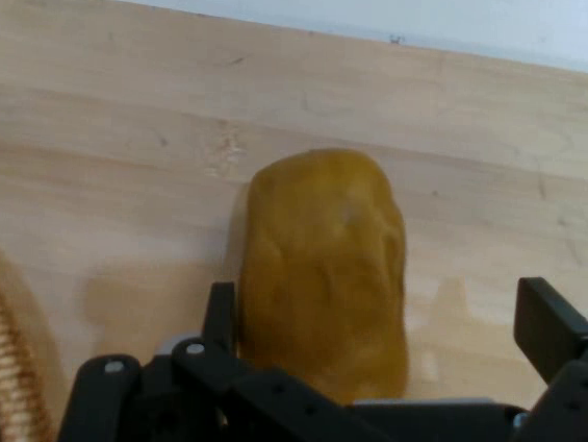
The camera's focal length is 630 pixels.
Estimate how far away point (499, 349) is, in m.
0.233
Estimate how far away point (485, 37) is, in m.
0.283
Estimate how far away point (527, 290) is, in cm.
16.7
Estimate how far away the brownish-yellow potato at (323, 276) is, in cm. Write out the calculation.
Physical span ≈ 5.1 cm
Endpoints: (240, 276), (403, 276)
Span in pixels = 403 - 240 = 163 px
Depth = focal length × physical span / span in pixels = 630 × 5.1 / 163 = 19.7 cm
